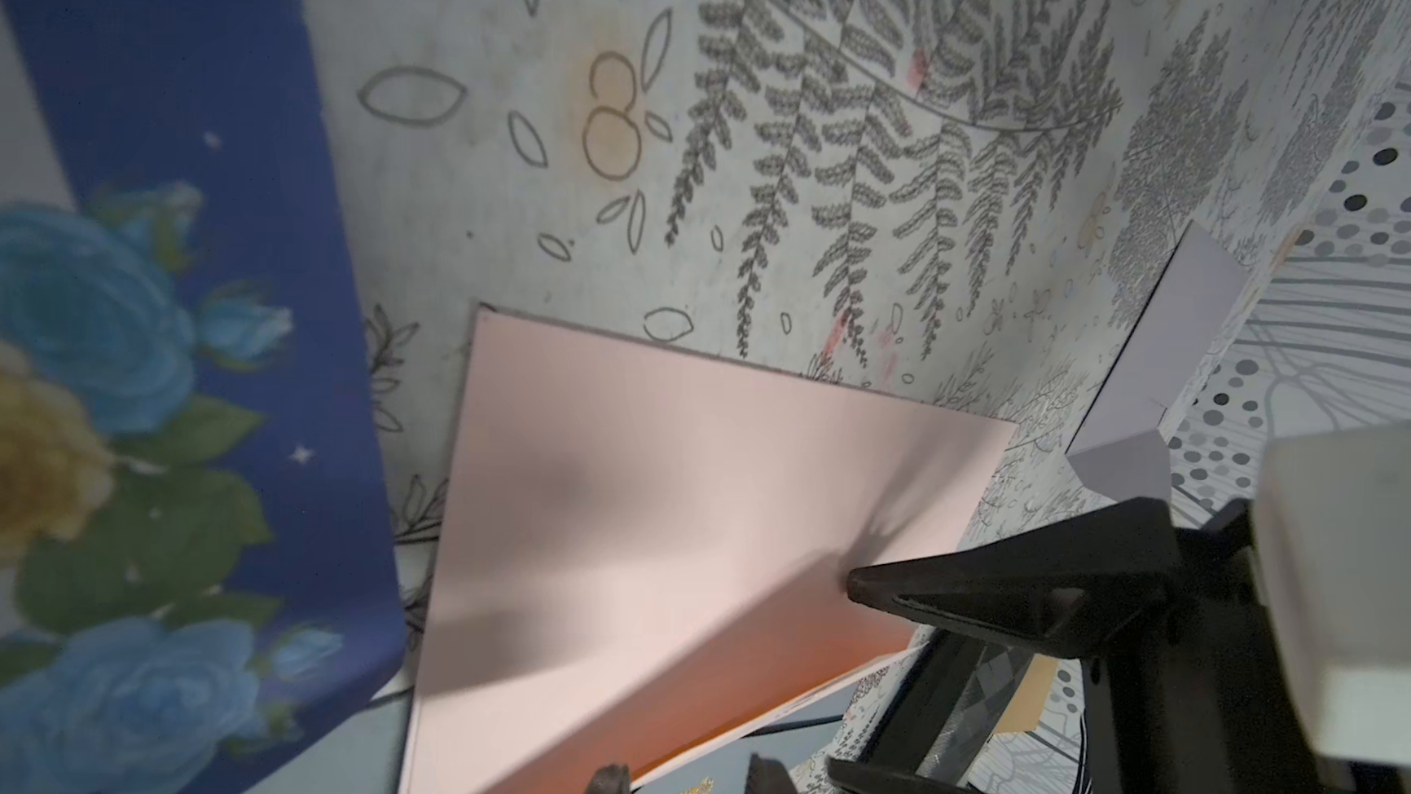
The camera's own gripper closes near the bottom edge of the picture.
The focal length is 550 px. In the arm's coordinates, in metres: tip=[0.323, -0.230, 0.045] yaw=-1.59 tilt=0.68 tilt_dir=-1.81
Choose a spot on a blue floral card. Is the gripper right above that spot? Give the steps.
Blue floral card: at (103, 408)
Going straight down, the gripper lands at: (586, 657)
Offset right in the picture ≈ -0.044 m
Offset up in the picture ≈ 0.071 m
Picture right, in the arm's axes = (cos(yaw), sin(yaw)) = (cos(-1.59), sin(-1.59)) = (-0.019, -1.000)
Picture up, in the arm's axes = (-sin(yaw), cos(yaw)) = (1.000, -0.019)
Move = offset right · picture right + offset up · picture up = -0.044 · (-0.019, -1.000) + 0.071 · (1.000, -0.019) = (0.072, 0.043) m
Goal = tip + move = (0.323, -0.230) + (0.072, 0.043) = (0.395, -0.187) m
Length of the move = √(0.072² + 0.043²) = 0.084 m
Lined up (within 0.02 m)? 0.084 ≥ 0.02, so no
